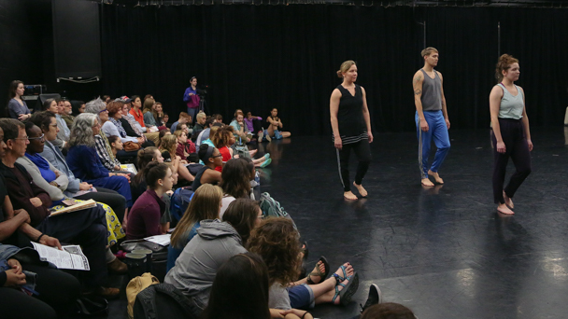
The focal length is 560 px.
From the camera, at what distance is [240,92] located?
12395mm

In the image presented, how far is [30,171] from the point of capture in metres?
3.26

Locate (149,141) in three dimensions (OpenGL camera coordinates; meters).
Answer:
(-1.67, 0.23, -6.95)

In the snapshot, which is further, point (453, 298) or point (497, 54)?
point (497, 54)

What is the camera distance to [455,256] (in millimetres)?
3523

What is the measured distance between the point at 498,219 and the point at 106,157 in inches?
130

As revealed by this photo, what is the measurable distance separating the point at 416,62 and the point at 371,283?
10.6 metres

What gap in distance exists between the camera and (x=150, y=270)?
303 cm

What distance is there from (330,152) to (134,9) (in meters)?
5.49

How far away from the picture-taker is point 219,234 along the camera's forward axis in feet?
7.45

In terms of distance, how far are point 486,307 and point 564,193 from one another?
9.75 ft

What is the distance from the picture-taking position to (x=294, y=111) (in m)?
12.7

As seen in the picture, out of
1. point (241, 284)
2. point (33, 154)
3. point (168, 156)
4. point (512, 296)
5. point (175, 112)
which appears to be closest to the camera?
point (241, 284)

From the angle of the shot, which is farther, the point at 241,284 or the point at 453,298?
the point at 453,298

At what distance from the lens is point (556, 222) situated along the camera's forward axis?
4.23m

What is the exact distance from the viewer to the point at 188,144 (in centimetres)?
673

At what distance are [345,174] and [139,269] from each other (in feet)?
8.73

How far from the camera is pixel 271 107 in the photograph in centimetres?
1259

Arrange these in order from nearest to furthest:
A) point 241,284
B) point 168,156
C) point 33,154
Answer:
point 241,284
point 33,154
point 168,156

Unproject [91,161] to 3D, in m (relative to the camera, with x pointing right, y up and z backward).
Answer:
(-1.46, -0.02, -4.23)

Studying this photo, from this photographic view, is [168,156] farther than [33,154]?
Yes

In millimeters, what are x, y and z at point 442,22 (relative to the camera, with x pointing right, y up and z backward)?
(3663, 3166, -12908)

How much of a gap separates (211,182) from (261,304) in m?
2.57
